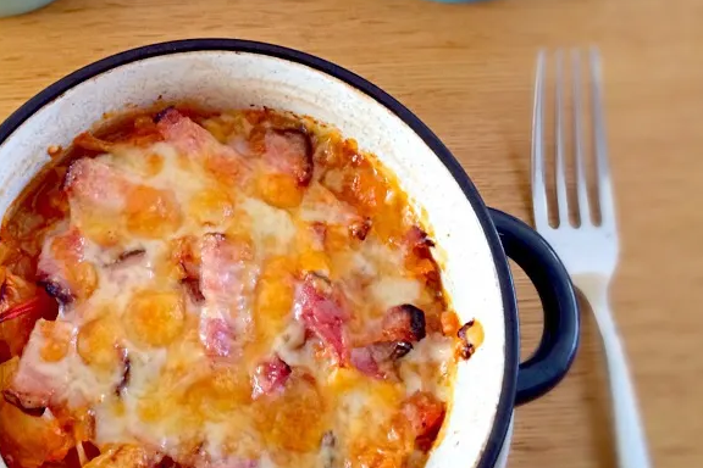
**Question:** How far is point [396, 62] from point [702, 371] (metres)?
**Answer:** 0.115 metres.

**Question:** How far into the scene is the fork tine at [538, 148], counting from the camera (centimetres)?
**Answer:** 39.2 centimetres.

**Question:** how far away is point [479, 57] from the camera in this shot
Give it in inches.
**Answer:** 16.0 inches.

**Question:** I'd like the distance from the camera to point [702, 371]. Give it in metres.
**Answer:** 0.375 metres.

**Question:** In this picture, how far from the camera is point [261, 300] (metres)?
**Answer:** 0.341 metres.

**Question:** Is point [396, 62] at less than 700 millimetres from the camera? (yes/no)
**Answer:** Yes.

